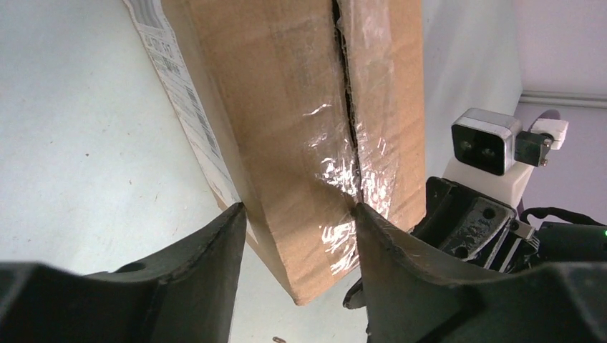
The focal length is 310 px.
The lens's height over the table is 0.20 m.
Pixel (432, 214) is 0.12 m above the table.
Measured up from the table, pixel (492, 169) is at 0.14 m.
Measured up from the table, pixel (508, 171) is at 0.15 m.
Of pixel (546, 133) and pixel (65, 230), pixel (546, 133) is higher.
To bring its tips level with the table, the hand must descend 0.10 m.
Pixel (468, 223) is 0.14 m above the table.
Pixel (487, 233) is 0.16 m above the table.
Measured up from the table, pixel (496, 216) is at 0.16 m.
